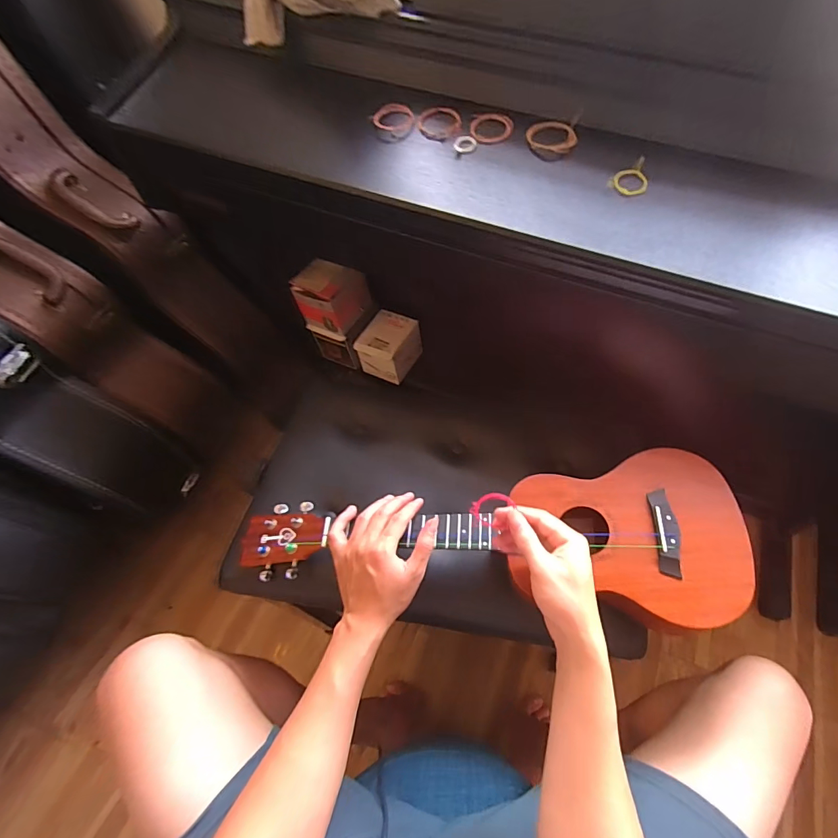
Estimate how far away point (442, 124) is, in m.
0.561
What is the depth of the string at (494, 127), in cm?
56.0
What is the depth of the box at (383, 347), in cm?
120.2
